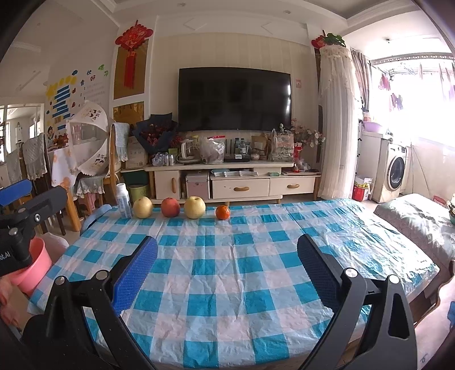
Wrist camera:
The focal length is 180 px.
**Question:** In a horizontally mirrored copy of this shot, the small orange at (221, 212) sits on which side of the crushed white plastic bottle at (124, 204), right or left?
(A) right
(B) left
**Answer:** B

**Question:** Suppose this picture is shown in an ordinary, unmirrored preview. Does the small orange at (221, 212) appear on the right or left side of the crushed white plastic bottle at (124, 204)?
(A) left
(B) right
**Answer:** B

